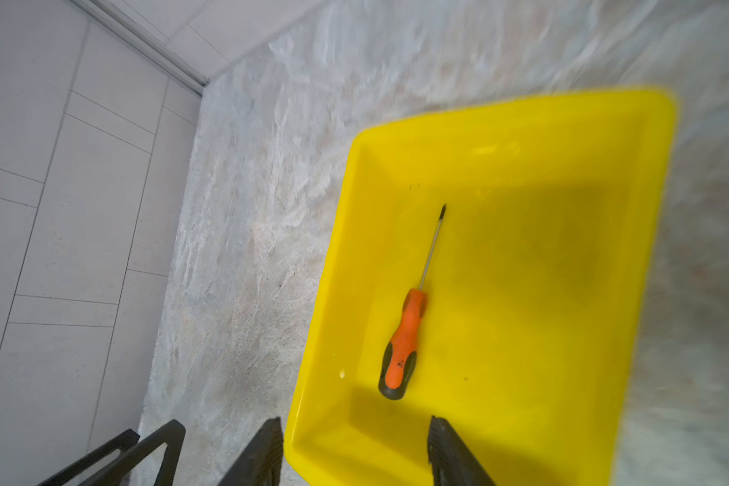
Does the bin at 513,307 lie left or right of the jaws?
Right.
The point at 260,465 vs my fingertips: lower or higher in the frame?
Lower.
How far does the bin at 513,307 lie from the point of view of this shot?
Approximately 8.3 inches.
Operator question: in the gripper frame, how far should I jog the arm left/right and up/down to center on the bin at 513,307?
4.6 inches right and 1.3 inches down.
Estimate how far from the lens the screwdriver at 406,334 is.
Approximately 9.3 inches.
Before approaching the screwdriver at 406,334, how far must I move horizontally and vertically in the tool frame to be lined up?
1.7 inches right and 2.6 inches down.
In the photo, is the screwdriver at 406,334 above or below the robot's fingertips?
Above.
